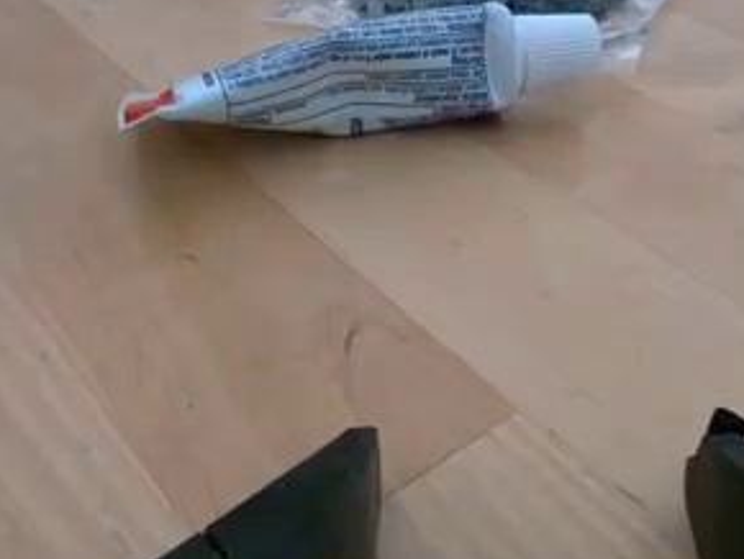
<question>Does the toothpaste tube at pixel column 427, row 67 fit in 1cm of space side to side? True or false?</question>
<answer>False</answer>
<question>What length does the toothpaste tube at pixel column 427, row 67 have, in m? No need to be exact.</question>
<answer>About 0.10m, I think.</answer>
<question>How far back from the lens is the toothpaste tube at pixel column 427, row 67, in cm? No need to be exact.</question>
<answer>Maybe 17cm.</answer>
